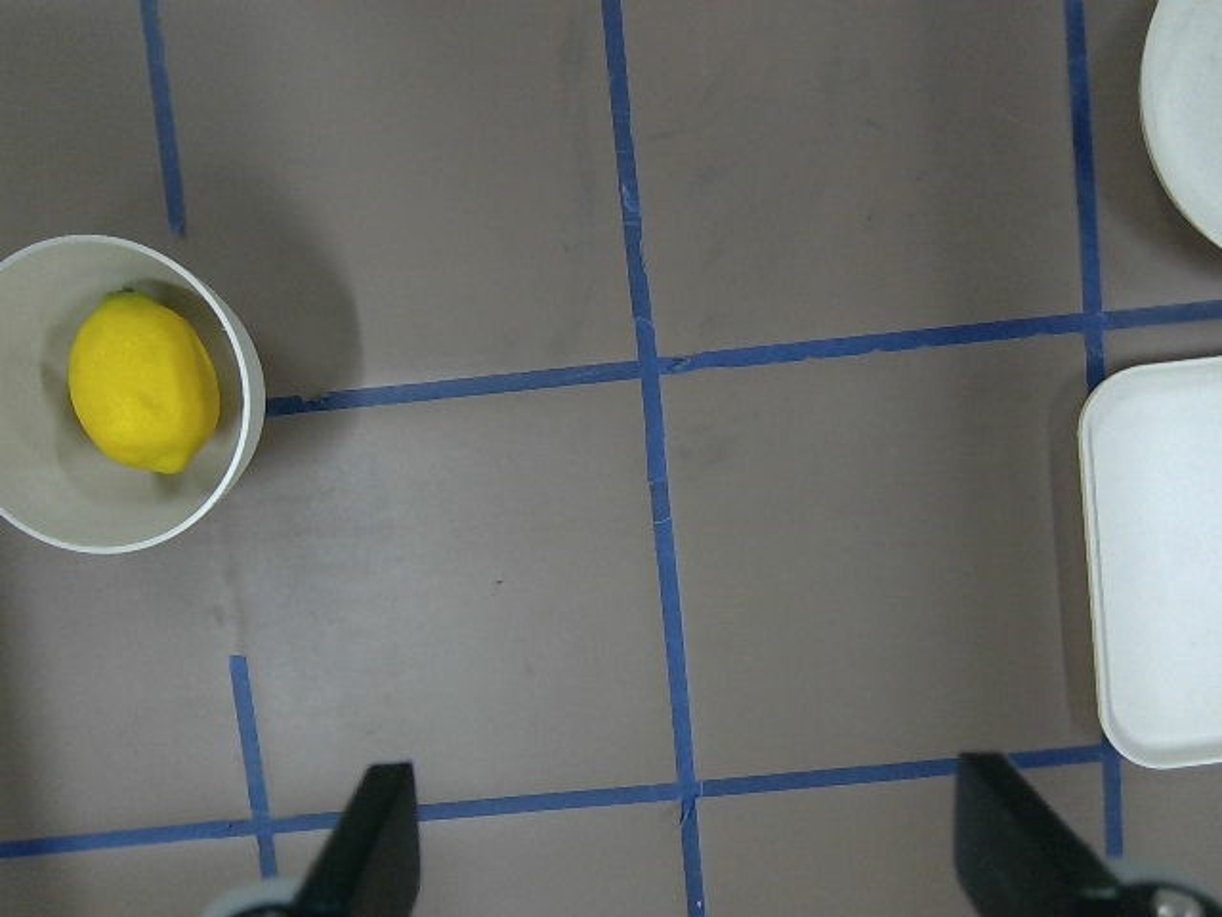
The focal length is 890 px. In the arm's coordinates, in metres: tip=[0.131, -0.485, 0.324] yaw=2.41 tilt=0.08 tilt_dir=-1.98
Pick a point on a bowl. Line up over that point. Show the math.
Bowl: at (65, 495)
Where the gripper would land: (654, 542)
Offset right in the picture ~ -0.302 m
Offset up in the picture ~ 0.035 m
Picture right, in the arm's axes = (cos(yaw), sin(yaw)) = (cos(2.41), sin(2.41)) = (-0.744, 0.668)
Picture up, in the arm's axes = (-sin(yaw), cos(yaw)) = (-0.668, -0.744)
Move = offset right * picture right + offset up * picture up = -0.302 * (-0.744, 0.668) + 0.035 * (-0.668, -0.744) = (0.201, -0.228) m
New position = tip + move = (0.131, -0.485) + (0.201, -0.228) = (0.332, -0.713) m
Distance to move = sqrt(0.201**2 + (-0.228)**2) = 0.304 m
Already lined up (within 0.02 m)? 0.304 >= 0.02, so no
